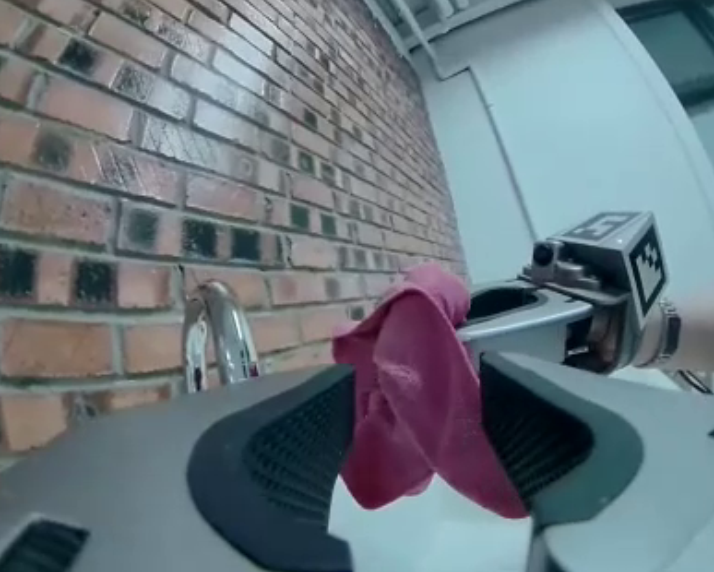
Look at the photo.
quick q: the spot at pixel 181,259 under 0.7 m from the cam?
Yep
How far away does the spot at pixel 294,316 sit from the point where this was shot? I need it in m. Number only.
0.448
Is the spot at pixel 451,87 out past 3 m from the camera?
Nope
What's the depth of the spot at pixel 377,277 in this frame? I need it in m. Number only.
0.669
